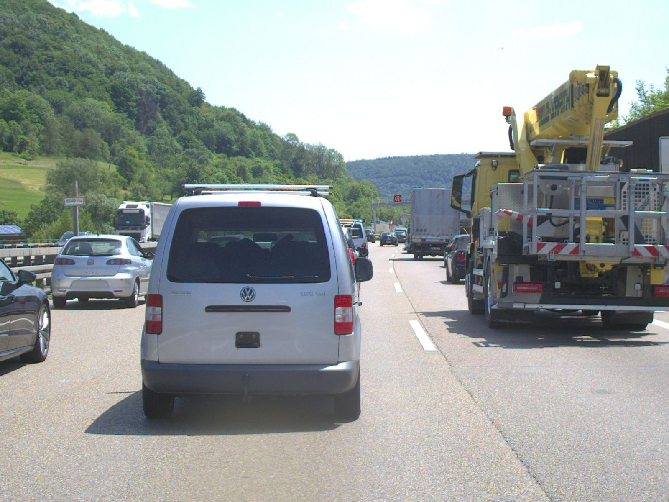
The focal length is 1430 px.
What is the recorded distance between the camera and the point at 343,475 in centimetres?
908

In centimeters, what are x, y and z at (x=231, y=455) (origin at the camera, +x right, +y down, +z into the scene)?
(-70, 139, 979)

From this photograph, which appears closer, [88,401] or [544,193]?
[88,401]

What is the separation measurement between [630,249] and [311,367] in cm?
930

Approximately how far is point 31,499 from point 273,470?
5.46ft

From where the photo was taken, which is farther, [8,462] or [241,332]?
[241,332]

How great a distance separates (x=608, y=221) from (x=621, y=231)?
1261mm

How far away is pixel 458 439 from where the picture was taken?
10.5 meters

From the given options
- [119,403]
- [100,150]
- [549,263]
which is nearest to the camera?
[119,403]

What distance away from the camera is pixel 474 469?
30.3ft

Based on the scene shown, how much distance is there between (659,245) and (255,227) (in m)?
7.86

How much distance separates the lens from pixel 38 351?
15803 mm

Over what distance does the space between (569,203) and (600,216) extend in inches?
72.2

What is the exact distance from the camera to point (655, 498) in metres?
8.23

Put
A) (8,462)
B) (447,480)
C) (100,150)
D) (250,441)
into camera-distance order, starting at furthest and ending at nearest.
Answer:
(100,150)
(250,441)
(8,462)
(447,480)

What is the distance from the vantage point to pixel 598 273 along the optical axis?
19850 millimetres

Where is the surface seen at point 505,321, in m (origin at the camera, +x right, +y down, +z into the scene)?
(2.58, 1.05, 21.59)

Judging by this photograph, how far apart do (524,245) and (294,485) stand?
12.6 metres

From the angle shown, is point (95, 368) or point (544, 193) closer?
point (95, 368)

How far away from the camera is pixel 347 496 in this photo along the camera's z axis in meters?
8.26

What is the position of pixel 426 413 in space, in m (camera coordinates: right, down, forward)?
(0.78, 1.37, 12.21)

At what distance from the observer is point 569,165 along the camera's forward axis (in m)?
20.6

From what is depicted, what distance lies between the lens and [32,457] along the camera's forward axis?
9816mm
